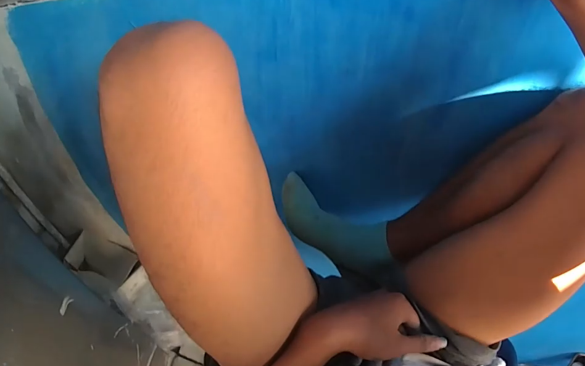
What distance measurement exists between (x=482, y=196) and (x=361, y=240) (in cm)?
20.5

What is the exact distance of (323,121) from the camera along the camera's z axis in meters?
0.49

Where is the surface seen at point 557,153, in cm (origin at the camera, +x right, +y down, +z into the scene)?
(24.8, -3.4, 29.6)

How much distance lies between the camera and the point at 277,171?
1.917ft

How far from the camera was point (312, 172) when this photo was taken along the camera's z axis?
1.854 feet

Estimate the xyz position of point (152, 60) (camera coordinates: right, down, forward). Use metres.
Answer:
(-0.083, -0.070, 0.200)

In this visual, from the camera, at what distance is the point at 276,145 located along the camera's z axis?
1.808 ft

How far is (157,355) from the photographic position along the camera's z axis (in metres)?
0.90

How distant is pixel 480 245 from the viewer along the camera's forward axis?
352 millimetres

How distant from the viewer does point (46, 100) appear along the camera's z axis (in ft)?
2.29

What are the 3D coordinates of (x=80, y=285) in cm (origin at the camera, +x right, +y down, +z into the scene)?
(-42.1, 18.0, 63.1)

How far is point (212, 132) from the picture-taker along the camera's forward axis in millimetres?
225

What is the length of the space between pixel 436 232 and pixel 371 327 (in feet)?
0.49

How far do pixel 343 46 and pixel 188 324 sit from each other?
31.7 cm

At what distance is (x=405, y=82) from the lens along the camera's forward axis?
1.316ft
